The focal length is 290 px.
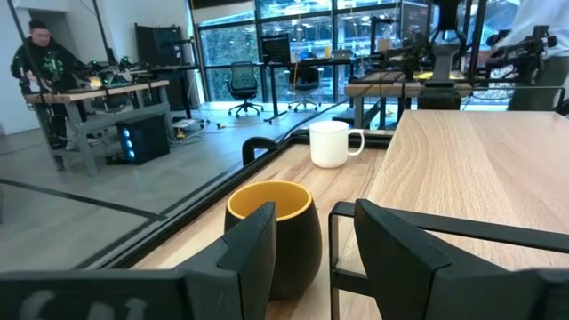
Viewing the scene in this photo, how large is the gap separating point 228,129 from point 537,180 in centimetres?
448.6

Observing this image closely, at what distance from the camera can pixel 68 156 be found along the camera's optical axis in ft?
10.668

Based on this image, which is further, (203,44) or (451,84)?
(203,44)

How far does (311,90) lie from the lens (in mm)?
4770

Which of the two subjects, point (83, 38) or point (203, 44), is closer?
point (83, 38)

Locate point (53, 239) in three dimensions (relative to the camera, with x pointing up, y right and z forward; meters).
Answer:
(-0.543, -1.659, 2.022)

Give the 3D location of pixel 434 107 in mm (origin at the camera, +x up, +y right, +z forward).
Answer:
(126, 329, 642)

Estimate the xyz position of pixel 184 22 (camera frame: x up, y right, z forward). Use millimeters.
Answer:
(2621, -1918, 5332)

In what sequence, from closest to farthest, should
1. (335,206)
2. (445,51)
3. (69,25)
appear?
(335,206), (445,51), (69,25)

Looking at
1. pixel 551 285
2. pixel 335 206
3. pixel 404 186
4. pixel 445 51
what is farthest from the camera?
pixel 445 51

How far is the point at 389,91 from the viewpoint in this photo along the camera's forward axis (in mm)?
2019

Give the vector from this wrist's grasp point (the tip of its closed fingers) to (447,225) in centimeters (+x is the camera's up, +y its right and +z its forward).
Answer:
(-0.5, 5.3, 0.2)

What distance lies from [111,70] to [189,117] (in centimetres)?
155.5

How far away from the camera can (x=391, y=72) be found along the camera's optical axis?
8.028 ft

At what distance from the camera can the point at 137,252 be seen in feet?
1.288

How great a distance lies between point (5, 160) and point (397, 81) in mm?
4850

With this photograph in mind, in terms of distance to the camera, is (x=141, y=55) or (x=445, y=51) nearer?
(x=445, y=51)

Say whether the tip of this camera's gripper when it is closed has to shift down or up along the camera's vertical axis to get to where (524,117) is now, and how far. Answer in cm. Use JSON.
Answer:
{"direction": "up", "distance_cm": 8.3}

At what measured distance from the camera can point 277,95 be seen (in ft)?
16.997

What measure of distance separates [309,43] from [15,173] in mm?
4397

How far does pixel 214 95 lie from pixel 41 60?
302.4 centimetres

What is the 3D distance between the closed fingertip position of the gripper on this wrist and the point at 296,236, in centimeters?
17.0

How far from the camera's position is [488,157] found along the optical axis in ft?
0.902

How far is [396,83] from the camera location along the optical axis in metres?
2.032

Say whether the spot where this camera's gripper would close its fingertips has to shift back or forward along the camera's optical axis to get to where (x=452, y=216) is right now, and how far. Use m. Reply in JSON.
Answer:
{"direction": "forward", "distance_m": 0.078}

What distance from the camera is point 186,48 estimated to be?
4580 millimetres

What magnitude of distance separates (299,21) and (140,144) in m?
3.208
